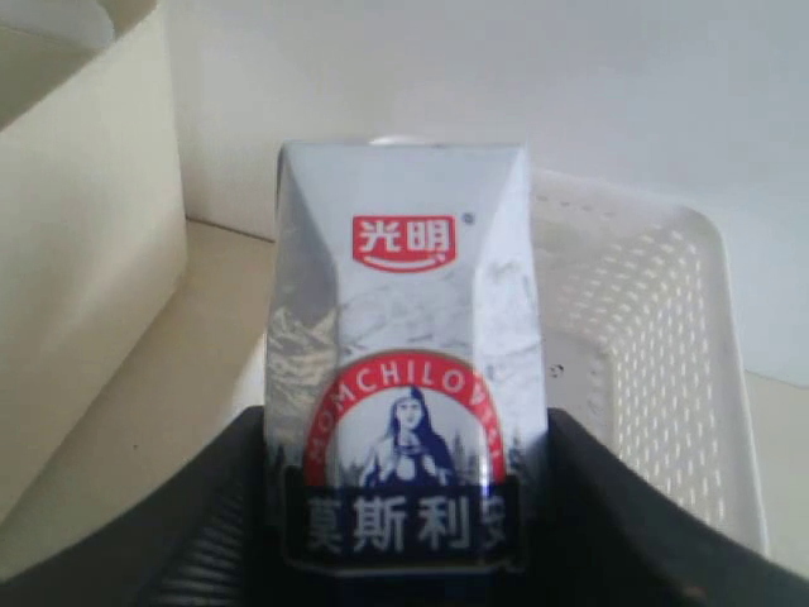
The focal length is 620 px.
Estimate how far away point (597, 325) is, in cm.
29.8
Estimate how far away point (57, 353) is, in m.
0.215
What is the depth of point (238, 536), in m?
0.091
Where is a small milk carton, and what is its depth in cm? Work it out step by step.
Pixel: (408, 420)
Endpoints: (404, 571), (409, 145)
Apparent size = sqrt((409 - 404)^2 + (571 - 145)^2) = 426 px
True size ≈ 6.6 cm
Distance from the camera = focal length * true size / apparent size = 620 * 6.6 / 426 = 9.6 cm
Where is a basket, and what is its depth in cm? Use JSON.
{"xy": [641, 353], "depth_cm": 26.8}
